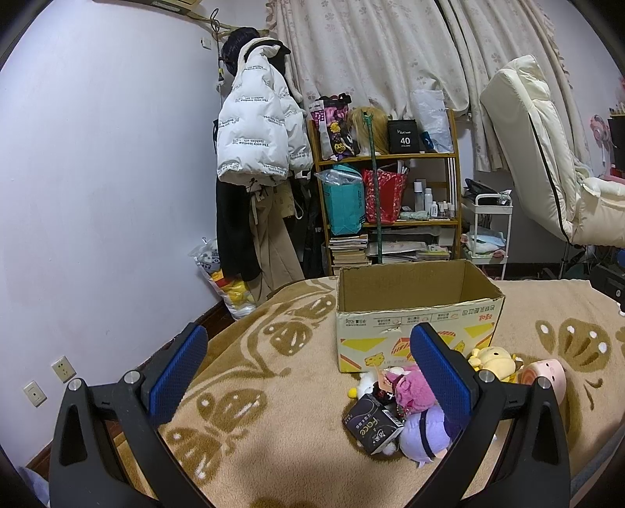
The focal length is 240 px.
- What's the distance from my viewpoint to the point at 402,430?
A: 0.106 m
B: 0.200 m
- B: 0.200 m
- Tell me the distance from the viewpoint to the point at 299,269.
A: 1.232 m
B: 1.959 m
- A: 1.232 m
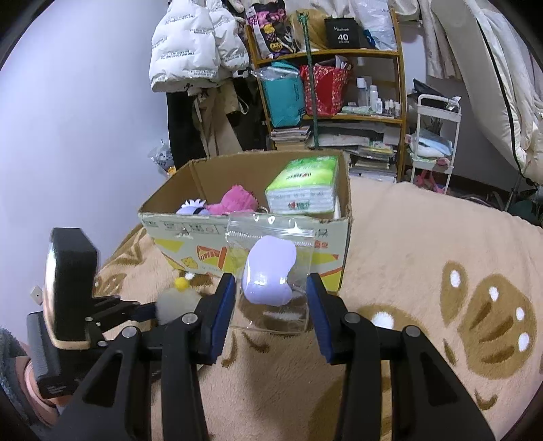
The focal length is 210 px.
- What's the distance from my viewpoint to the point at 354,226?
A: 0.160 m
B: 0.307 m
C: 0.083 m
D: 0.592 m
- B: 0.307 m
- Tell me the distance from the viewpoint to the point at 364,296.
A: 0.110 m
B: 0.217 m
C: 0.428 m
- B: 0.217 m
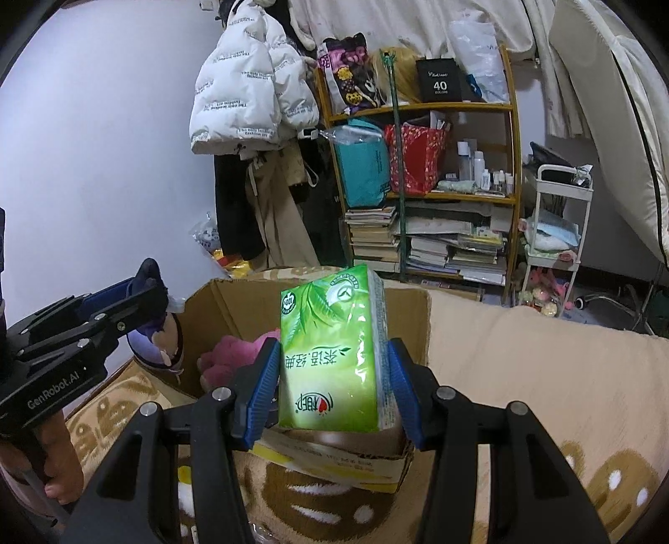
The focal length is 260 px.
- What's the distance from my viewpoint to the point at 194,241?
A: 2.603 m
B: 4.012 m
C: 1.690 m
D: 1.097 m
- D: 1.097 m
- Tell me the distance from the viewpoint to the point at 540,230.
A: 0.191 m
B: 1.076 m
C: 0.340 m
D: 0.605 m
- D: 0.605 m
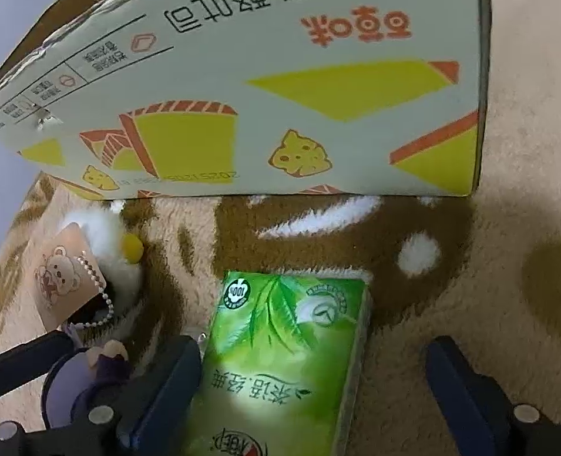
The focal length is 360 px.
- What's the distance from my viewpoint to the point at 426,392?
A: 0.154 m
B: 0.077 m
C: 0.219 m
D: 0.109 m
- D: 0.109 m
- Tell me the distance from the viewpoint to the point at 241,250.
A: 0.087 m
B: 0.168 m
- B: 0.168 m
